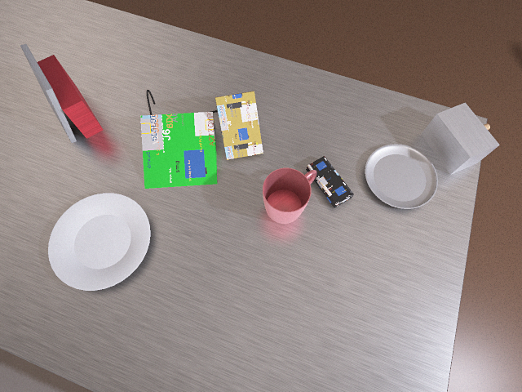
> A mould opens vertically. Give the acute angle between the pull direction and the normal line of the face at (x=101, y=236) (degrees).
0 deg
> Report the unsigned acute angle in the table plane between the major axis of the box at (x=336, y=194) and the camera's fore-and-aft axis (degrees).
32 deg
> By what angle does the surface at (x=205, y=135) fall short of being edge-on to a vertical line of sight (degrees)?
68 deg
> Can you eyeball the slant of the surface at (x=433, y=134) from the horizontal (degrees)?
90 deg
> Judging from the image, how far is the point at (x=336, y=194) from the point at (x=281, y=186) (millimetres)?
106 mm
